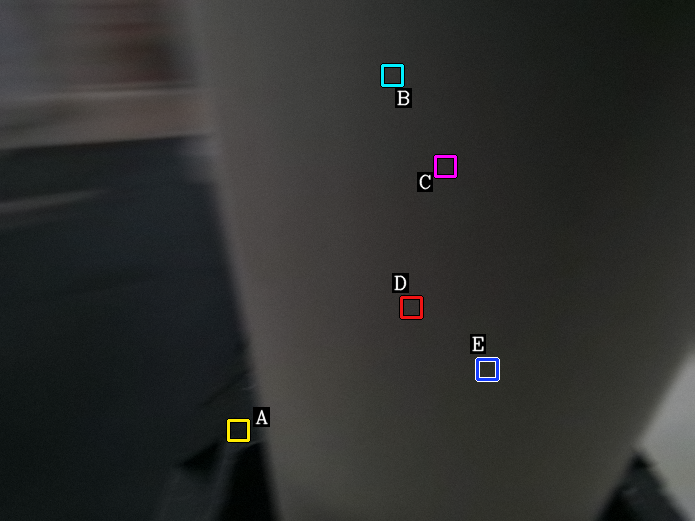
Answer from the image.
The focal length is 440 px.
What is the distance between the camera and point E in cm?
5
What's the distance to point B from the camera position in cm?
4
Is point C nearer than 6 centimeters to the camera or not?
yes
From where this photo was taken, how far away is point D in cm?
5
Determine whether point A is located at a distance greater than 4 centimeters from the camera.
yes
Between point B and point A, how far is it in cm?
5
